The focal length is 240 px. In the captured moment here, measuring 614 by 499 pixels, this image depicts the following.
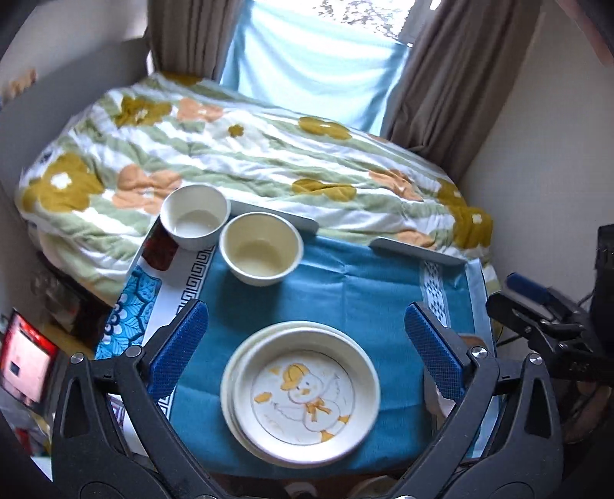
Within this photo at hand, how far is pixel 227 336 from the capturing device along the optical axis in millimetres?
279

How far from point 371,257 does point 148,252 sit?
1.227 feet

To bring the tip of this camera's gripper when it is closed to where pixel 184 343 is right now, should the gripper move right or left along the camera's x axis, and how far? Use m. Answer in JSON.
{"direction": "left", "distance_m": 0.051}

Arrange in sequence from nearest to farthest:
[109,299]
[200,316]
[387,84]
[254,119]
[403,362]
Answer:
[200,316] < [403,362] < [109,299] < [254,119] < [387,84]

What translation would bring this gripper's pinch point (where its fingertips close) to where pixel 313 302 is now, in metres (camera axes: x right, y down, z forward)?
(0.009, 0.068, 0.214)

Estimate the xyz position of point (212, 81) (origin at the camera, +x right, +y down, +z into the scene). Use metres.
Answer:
(-0.556, -0.889, 1.090)

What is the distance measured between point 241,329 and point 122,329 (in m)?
0.173

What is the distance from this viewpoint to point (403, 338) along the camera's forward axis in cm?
33.9

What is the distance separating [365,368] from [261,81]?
4.886ft

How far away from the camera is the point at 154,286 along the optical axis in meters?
0.286

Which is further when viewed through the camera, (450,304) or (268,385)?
(450,304)

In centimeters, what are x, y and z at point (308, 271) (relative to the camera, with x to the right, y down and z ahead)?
(0.2, 6.1, 37.6)

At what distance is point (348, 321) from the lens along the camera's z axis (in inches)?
13.32

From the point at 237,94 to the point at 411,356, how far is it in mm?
1416

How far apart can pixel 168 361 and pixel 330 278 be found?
325 millimetres

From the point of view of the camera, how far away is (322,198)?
70.9 cm

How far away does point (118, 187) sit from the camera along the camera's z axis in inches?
22.03

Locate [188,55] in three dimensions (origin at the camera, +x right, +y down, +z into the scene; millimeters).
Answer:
(-676, -1015, 929)

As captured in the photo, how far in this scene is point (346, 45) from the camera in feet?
3.327

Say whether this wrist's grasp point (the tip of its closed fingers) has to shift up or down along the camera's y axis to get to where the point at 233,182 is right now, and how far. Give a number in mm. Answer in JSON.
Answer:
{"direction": "up", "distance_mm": 205}

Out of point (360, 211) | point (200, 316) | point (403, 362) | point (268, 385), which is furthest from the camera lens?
point (360, 211)

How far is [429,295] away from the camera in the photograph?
40.9 cm

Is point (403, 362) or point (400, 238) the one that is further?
point (400, 238)

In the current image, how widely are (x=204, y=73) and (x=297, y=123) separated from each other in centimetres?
70.6

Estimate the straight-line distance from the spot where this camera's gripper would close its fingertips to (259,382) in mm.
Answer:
182

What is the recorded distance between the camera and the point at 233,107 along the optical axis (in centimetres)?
99.8

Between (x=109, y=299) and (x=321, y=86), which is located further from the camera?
(x=321, y=86)
